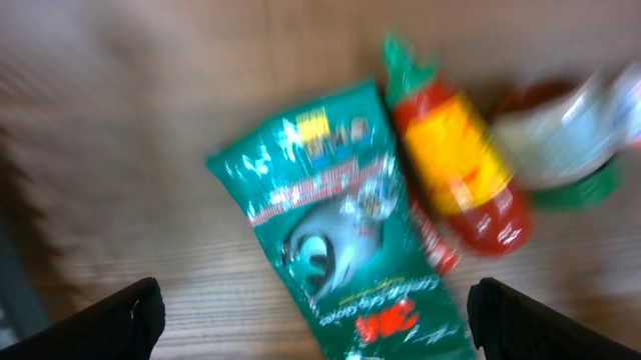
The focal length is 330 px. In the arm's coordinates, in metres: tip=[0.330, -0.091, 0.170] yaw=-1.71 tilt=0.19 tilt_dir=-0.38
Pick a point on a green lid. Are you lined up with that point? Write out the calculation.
Green lid: at (411, 75)
Going straight down, the gripper lands at: (310, 170)
Gap right in the image ~ 0.071 m
Gap up in the image ~ 0.070 m
Image right, in the arm's axes = (cos(yaw), sin(yaw)) = (cos(-1.71), sin(-1.71)) = (-0.139, -0.990)
Image up, in the arm's axes = (-sin(yaw), cos(yaw)) = (0.990, -0.139)
Move = gap right * image right + gap up * image up = 0.071 * (-0.139, -0.990) + 0.070 * (0.990, -0.139) = (0.059, -0.080) m
Goal = tip + move = (0.330, -0.091) + (0.059, -0.080) = (0.389, -0.171) m
Distance to move = sqrt(0.059**2 + (-0.080)**2) = 0.099 m
Lined up (within 0.02 m)? 0.099 >= 0.02, so no
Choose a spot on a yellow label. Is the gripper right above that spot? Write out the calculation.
Yellow label: at (466, 175)
Going straight down, the gripper lands at: (310, 170)
Gap right in the image ~ 0.110 m
Gap up in the image ~ 0.002 m
Image right, in the arm's axes = (cos(yaw), sin(yaw)) = (cos(-1.71), sin(-1.71)) = (-0.139, -0.990)
Image up, in the arm's axes = (-sin(yaw), cos(yaw)) = (0.990, -0.139)
Move = gap right * image right + gap up * image up = 0.110 * (-0.139, -0.990) + 0.002 * (0.990, -0.139) = (-0.013, -0.109) m
Goal = tip + move = (0.330, -0.091) + (-0.013, -0.109) = (0.317, -0.200) m
Distance to move = sqrt((-0.013)**2 + (-0.109)**2) = 0.110 m
Lined up (within 0.02 m)? 0.110 >= 0.02, so no
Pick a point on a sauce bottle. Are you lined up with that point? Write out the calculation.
Sauce bottle: at (479, 200)
Going straight down, the gripper lands at: (310, 170)
Gap right in the image ~ 0.120 m
Gap up in the image ~ -0.015 m
Image right, in the arm's axes = (cos(yaw), sin(yaw)) = (cos(-1.71), sin(-1.71)) = (-0.139, -0.990)
Image up, in the arm's axes = (-sin(yaw), cos(yaw)) = (0.990, -0.139)
Move = gap right * image right + gap up * image up = 0.120 * (-0.139, -0.990) + (-0.015) * (0.990, -0.139) = (-0.032, -0.117) m
Goal = tip + move = (0.330, -0.091) + (-0.032, -0.117) = (0.298, -0.208) m
Distance to move = sqrt((-0.032)**2 + (-0.117)**2) = 0.121 m
Lined up (within 0.02 m)? 0.121 >= 0.02, so no
